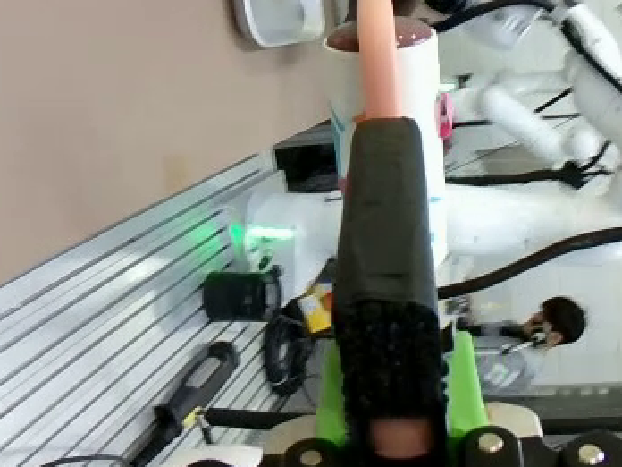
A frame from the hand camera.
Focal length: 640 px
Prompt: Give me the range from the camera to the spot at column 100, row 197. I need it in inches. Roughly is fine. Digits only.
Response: 22

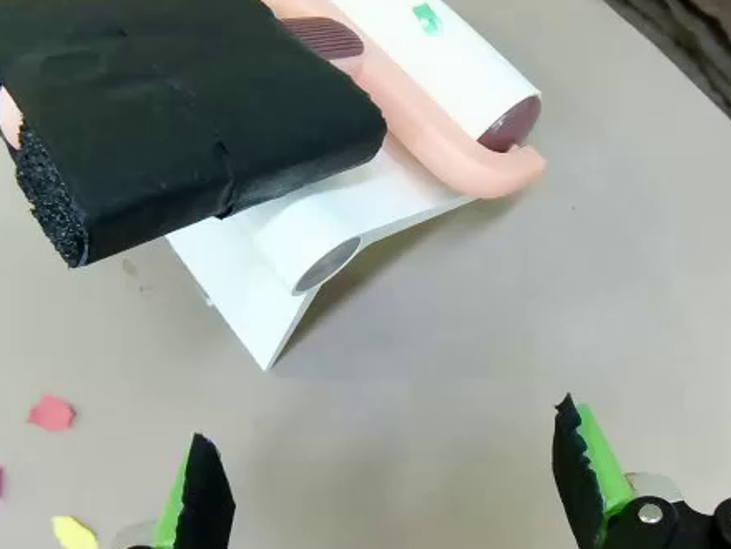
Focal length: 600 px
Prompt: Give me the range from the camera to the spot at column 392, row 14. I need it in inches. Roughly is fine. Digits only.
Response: 7

